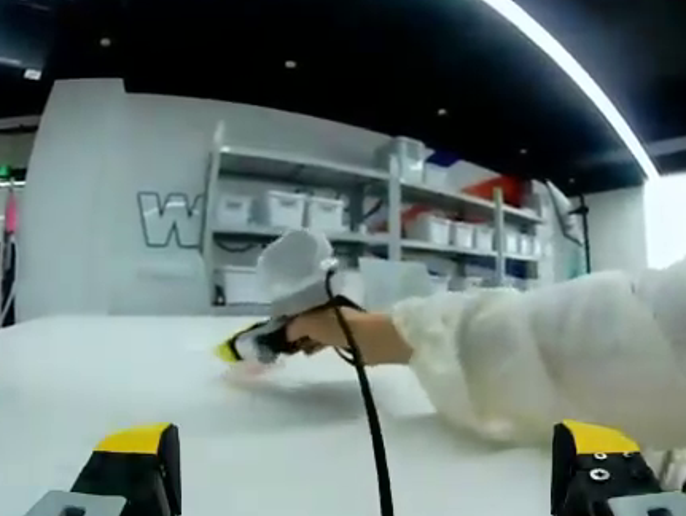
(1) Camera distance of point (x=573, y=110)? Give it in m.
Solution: 2.901 metres
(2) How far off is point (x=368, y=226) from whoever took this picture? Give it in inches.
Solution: 120.7 inches
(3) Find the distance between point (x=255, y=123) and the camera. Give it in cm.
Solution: 288.0 centimetres
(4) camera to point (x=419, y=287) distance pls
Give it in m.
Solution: 1.890 metres
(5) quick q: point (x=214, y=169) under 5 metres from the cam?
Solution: yes
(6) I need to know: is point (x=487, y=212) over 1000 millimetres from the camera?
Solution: yes
